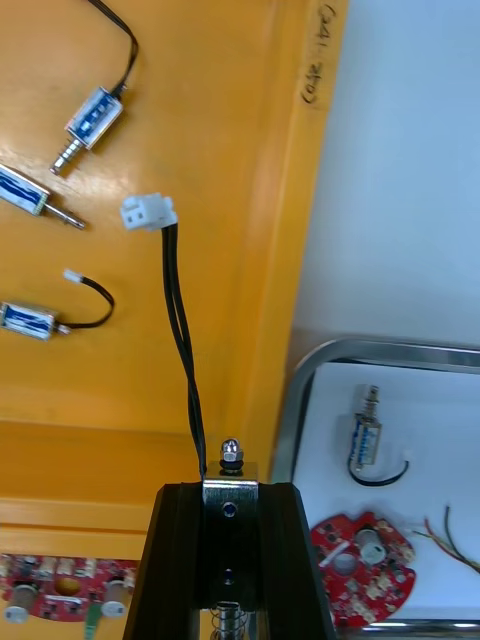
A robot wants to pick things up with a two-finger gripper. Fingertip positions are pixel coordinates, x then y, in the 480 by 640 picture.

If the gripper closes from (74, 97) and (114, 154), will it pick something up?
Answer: Yes

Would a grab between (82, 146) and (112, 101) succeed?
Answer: No

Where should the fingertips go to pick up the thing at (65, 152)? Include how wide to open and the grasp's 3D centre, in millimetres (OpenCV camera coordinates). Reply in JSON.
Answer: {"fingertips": [[69, 98], [125, 148]], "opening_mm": 38, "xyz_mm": [-74, -103, 216]}

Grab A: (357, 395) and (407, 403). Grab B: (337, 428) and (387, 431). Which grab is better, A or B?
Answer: B

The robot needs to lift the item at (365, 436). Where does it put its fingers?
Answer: [[337, 427], [385, 435]]

